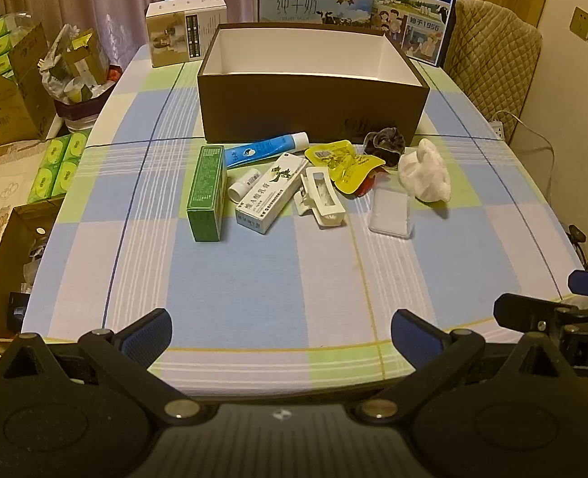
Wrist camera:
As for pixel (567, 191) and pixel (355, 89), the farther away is pixel (567, 191).
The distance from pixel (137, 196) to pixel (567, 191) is 1177 mm.
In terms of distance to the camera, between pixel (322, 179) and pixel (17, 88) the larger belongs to pixel (17, 88).
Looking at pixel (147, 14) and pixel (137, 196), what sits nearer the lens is pixel (137, 196).
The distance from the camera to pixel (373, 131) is 511 mm.
